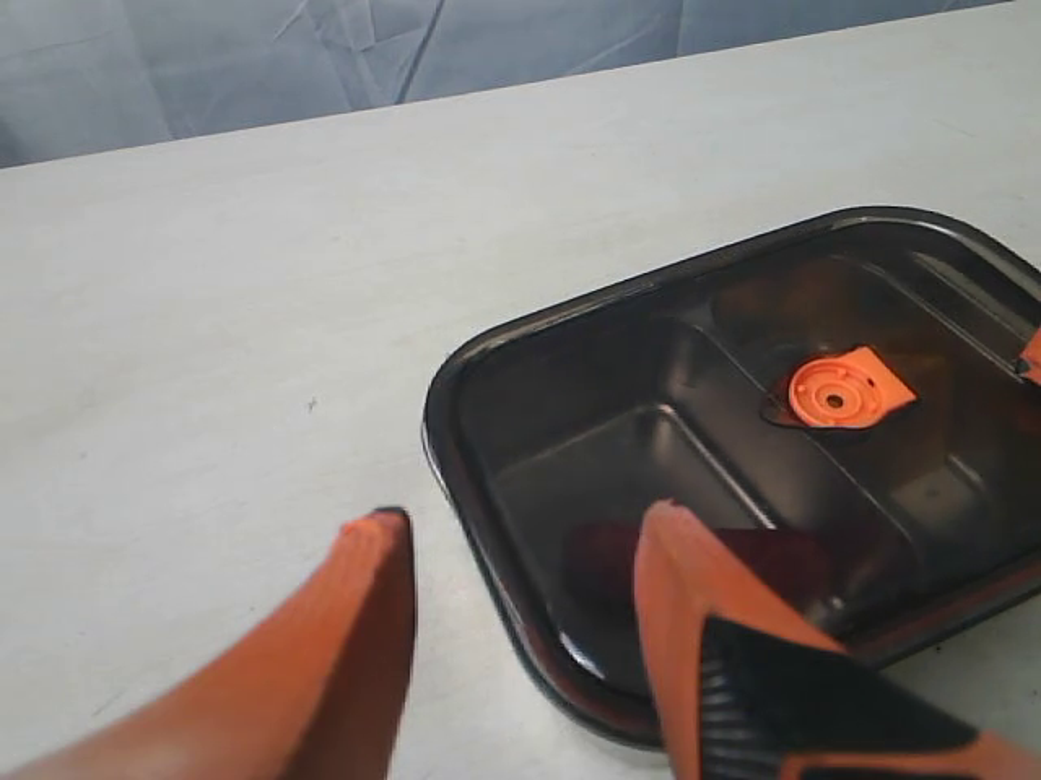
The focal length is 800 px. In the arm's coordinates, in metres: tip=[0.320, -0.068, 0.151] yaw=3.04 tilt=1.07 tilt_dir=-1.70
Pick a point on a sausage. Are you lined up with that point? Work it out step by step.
Sausage: pixel (786, 564)
Spot straight below the gripper: below the image
Gap right in the image: about 0.098 m
Gap up in the image: about 0.071 m
Image right, in the arm's axes = (cos(yaw), sin(yaw)) = (cos(3.04), sin(3.04)) = (-0.995, 0.101)
Image up, in the arm's axes = (-sin(yaw), cos(yaw)) = (-0.101, -0.995)
Move = gap right * image right + gap up * image up = 0.098 * (-0.995, 0.101) + 0.071 * (-0.101, -0.995) = (-0.105, -0.061) m
Goal = tip + move = (0.320, -0.068) + (-0.105, -0.061) = (0.215, -0.129) m
Length of the move = sqrt((-0.105)^2 + (-0.061)^2) = 0.121 m
Lined up (within 0.02 m)? 0.121 >= 0.02, so no
